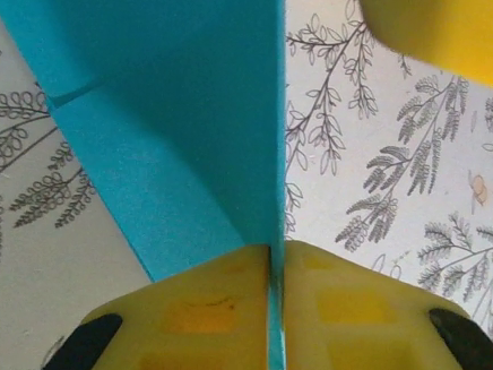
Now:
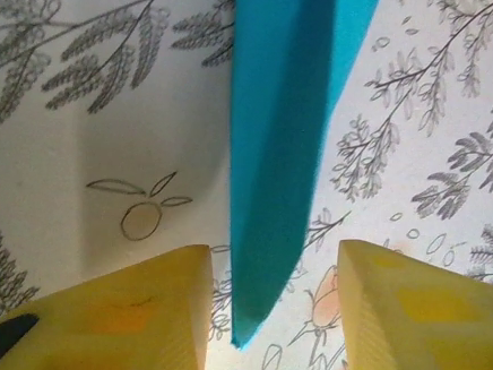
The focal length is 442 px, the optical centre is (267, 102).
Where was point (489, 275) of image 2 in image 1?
[445, 268]
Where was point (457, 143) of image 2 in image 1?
[368, 166]
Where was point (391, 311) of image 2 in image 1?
on the gripper
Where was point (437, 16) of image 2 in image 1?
[305, 60]
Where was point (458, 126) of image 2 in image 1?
[364, 150]
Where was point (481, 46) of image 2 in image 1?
[364, 65]
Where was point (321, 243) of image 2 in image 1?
hidden
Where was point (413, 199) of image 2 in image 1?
[337, 239]
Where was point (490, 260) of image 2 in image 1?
[442, 254]
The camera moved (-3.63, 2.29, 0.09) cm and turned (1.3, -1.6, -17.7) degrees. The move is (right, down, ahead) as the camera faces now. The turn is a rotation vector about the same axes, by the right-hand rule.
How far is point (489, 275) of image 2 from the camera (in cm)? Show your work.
Same point in image 1: (445, 268)
Lens distortion: small
Without the rotation = (445, 268) rotated by (-1.3, 1.6, 17.7) degrees = (399, 330)
Parallax in x = 399 - 489 = -90 px
Pixels from centre = 399 - 267 = 132 px
Depth = (focal length * move right - pixels from centre * move ahead) / parallax = (442 * (-3.63) - 132 * 0.09) / (-90) = (-1604.46 - 11.88) / (-90) = -1616.34 / (-90) = 18.0 cm
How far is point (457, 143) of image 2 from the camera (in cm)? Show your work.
Same point in image 1: (368, 166)
Lens distortion: small
Without the rotation = (368, 166) rotated by (-1.3, 1.6, 17.7) degrees = (355, 206)
Parallax in x = 355 - 457 = -102 px
Pixels from centre = 355 - 267 = 88 px
Depth = (focal length * move right - pixels from centre * move ahead) / parallax = (442 * (-3.63) - 88 * 0.09) / (-102) = (-1604.46 - 7.92) / (-102) = -1612.38 / (-102) = 15.8 cm
